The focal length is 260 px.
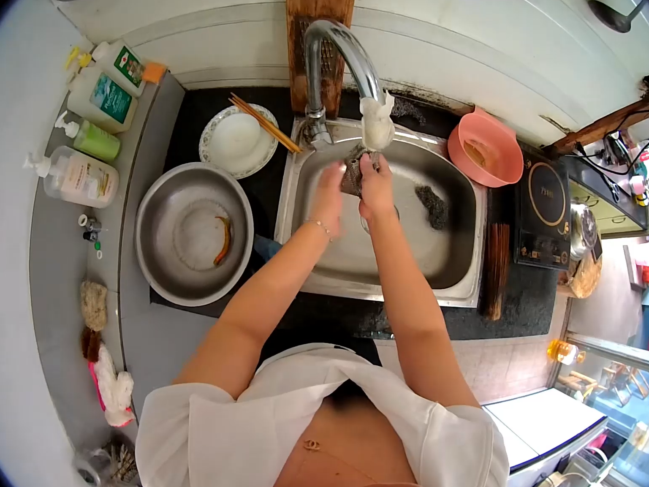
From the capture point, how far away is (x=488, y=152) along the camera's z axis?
584mm

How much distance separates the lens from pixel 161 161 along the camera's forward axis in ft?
1.819

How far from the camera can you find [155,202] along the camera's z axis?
51.6 centimetres

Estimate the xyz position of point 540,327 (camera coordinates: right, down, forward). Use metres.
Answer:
(0.669, 0.262, 0.571)

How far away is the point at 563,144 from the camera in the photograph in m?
0.495

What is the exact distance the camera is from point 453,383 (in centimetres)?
26.4

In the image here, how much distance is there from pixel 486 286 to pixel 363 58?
1.934 feet

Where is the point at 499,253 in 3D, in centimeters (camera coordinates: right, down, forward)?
(42.8, 2.4, 53.2)

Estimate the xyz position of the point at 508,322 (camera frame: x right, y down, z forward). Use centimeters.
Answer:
(52.1, 22.4, 57.9)

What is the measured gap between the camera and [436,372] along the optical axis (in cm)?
28.4

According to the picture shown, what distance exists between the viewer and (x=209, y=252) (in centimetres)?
59.0

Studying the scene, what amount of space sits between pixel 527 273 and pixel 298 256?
0.662m

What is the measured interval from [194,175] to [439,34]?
61.1 centimetres

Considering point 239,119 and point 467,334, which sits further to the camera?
point 467,334

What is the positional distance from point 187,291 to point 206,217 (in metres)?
0.186

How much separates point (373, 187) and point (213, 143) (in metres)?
0.400

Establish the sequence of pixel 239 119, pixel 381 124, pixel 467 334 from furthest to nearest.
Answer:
pixel 467 334, pixel 239 119, pixel 381 124

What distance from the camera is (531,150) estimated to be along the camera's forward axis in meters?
0.533

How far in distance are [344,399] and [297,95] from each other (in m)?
0.569

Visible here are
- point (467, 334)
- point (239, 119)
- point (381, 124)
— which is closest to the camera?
point (381, 124)

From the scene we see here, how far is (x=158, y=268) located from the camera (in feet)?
1.716
